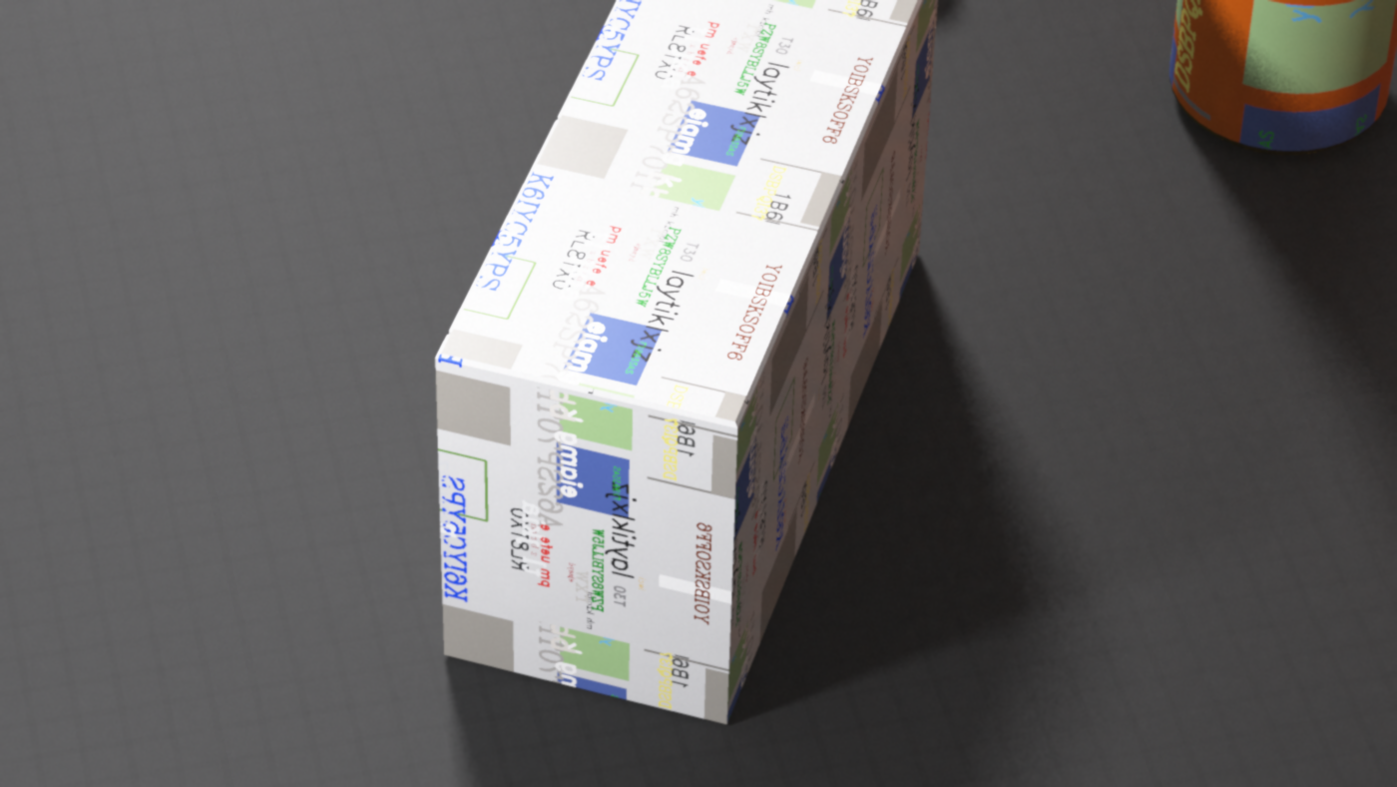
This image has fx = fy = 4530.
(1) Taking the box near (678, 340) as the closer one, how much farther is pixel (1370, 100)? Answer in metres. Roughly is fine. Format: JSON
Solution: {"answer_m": 0.17}
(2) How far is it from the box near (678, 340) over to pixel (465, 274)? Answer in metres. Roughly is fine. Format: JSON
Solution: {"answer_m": 0.15}
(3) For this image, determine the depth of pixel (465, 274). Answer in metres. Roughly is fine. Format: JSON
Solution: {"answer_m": 1.05}
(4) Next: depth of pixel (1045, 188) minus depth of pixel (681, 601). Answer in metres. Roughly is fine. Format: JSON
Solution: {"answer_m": 0.15}
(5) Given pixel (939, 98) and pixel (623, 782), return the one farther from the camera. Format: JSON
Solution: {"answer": "pixel (939, 98)"}
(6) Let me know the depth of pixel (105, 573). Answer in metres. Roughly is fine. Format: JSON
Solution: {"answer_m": 0.98}
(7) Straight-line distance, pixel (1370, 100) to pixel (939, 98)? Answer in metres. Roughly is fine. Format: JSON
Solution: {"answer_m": 0.10}
